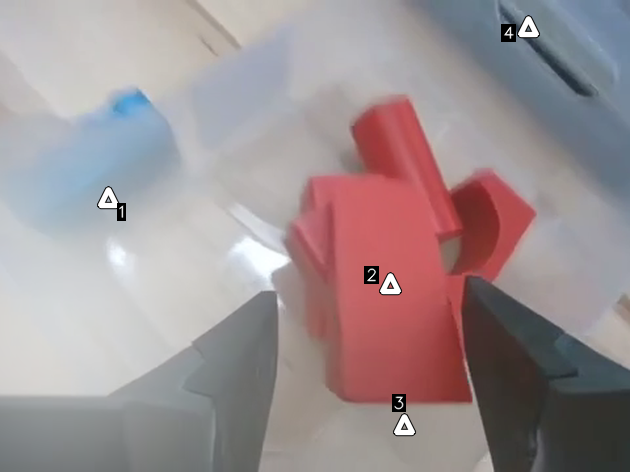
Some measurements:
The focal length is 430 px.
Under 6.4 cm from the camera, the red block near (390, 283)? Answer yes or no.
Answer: no
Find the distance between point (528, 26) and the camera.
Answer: 17.2 cm or so.
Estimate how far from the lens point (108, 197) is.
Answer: Around 16.3 cm.
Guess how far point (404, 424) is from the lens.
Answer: About 18.0 cm from the camera.
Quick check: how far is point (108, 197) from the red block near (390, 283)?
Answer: ~11.4 cm
